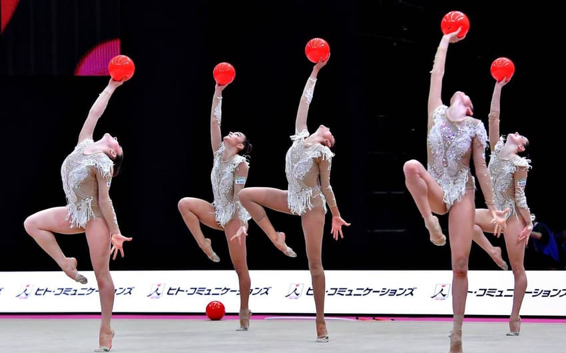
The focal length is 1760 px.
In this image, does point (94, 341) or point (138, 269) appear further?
point (138, 269)

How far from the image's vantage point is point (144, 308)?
1767 centimetres

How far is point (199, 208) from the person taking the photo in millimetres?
15547

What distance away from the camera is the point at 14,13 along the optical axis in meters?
18.8

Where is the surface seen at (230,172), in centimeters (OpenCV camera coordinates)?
(-46, -4, 1517)

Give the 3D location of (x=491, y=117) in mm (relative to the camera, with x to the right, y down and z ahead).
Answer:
(1604, -454, 13570)

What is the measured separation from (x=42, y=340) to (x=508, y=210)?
379cm

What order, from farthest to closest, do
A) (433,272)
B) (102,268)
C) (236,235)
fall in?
(433,272), (236,235), (102,268)

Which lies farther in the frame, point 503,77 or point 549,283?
point 549,283

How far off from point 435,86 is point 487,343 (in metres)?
2.38

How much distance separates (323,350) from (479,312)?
5124 millimetres

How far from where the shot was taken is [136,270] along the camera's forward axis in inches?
770

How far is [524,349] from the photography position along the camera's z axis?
11414 millimetres

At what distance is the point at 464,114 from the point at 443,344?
2.11m

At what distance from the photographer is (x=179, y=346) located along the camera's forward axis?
12.1 metres

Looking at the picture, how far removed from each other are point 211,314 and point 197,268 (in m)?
3.10

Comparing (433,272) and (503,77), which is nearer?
(503,77)

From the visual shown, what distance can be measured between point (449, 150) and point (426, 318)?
6096 millimetres

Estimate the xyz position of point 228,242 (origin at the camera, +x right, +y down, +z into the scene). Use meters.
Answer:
(-0.47, 0.58, 15.33)

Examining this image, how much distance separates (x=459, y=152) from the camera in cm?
1073

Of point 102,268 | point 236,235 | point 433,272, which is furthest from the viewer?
point 433,272

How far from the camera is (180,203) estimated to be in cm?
1567

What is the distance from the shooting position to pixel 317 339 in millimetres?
12836
